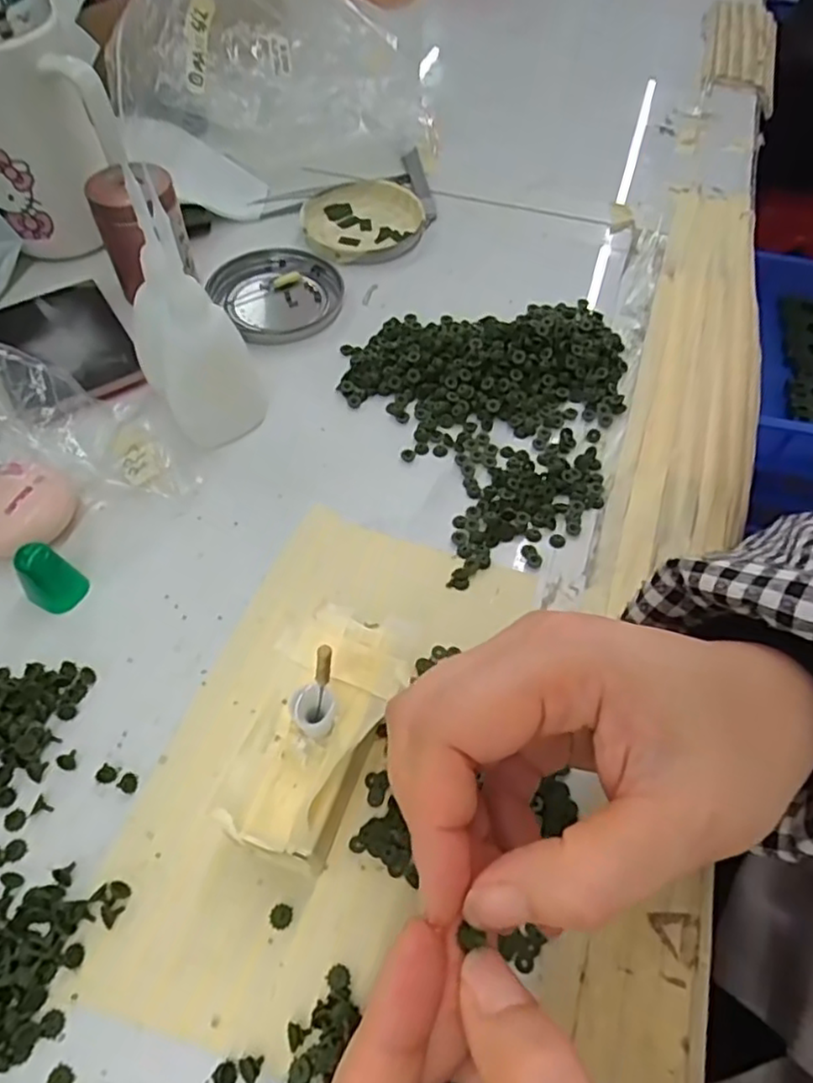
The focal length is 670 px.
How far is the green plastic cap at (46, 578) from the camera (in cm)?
27.8
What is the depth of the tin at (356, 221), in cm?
44.7
